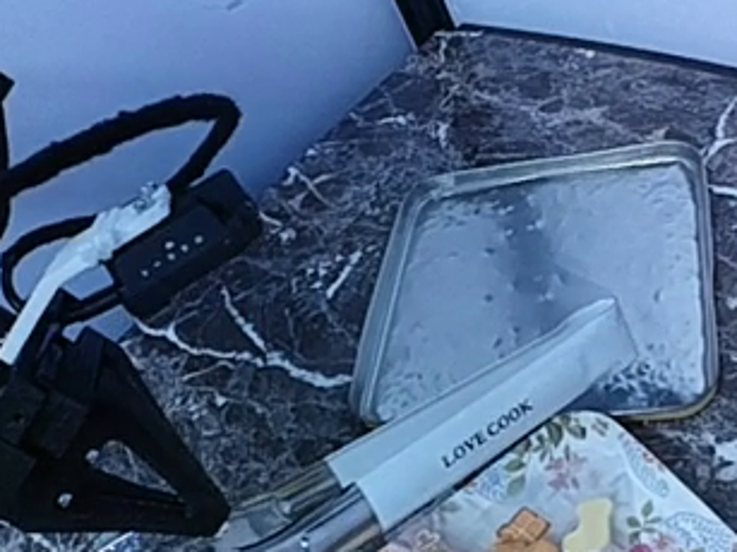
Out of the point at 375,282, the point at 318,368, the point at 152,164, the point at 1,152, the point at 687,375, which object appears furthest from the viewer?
the point at 152,164

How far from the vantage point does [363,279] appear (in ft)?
1.631

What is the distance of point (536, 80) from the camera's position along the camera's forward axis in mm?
570

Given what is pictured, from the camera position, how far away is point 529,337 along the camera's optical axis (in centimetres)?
40.9

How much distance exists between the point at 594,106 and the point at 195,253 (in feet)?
1.142

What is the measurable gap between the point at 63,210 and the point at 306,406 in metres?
0.250

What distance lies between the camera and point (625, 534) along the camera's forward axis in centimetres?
31.3

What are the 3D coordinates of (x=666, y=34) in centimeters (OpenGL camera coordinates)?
(21.1, 17.7, -55.0)

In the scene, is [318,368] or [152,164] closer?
[318,368]

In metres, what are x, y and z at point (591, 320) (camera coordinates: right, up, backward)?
(0.103, -0.019, -0.369)

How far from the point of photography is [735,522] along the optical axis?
0.302 m

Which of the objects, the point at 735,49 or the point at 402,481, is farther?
the point at 735,49

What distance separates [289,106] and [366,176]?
0.135 meters

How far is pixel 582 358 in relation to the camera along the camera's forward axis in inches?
14.27

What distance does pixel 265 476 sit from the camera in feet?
1.382

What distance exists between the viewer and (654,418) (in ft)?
1.146

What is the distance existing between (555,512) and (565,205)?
0.197 meters

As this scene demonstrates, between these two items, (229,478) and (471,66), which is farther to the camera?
(471,66)

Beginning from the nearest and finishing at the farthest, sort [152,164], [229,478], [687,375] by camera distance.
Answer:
[687,375], [229,478], [152,164]

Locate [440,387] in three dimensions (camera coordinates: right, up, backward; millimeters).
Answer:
(36, -55, -407)

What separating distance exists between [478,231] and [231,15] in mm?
275

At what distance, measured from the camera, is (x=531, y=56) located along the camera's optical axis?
0.594 m

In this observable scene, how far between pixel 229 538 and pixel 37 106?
35.8 centimetres
